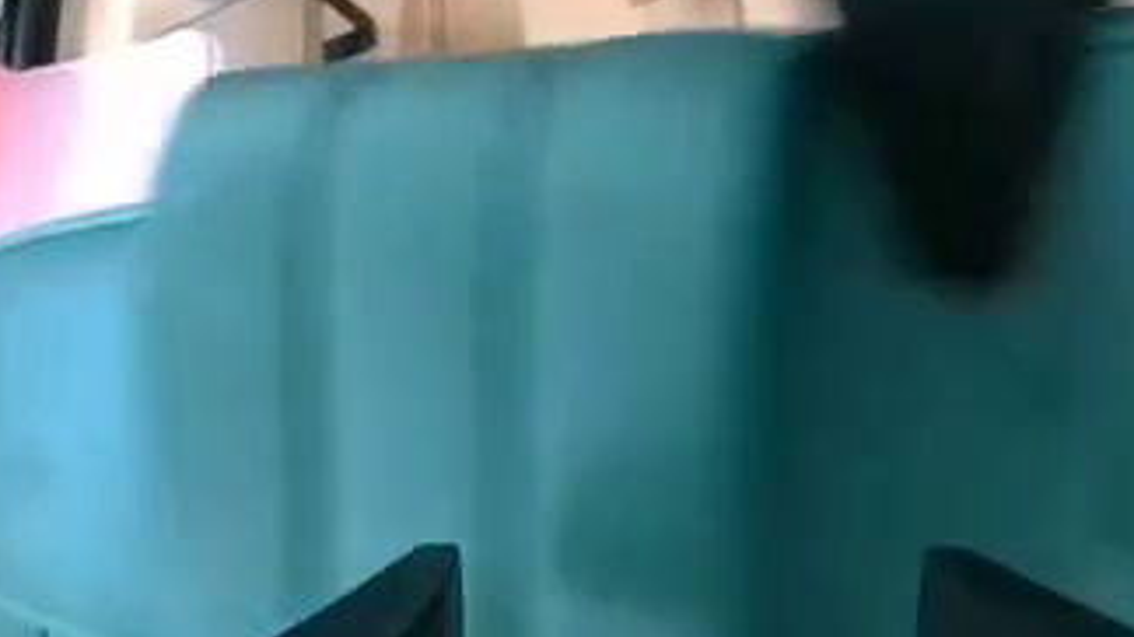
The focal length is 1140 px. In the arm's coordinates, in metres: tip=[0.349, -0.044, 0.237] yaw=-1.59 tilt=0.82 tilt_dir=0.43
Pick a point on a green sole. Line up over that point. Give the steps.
Green sole: pixel (684, 421)
Going straight down, the gripper lands at: (708, 600)
Offset right in the picture ≈ 0.001 m
Offset up in the picture ≈ 0.017 m
Picture right, in the arm's axes = (cos(yaw), sin(yaw)) = (cos(-1.59), sin(-1.59)) = (-0.019, -1.000)
Picture up, in the arm's axes = (-sin(yaw), cos(yaw)) = (1.000, -0.019)
Move = offset right · picture right + offset up · picture up = 0.001 · (-0.019, -1.000) + 0.017 · (1.000, -0.019) = (0.017, -0.001) m
Goal = tip + move = (0.349, -0.044) + (0.017, -0.001) = (0.366, -0.045) m
Distance to move = √(0.017² + (-0.001)²) = 0.017 m
Lined up already (within 0.02 m)? 0.017 < 0.02, so yes
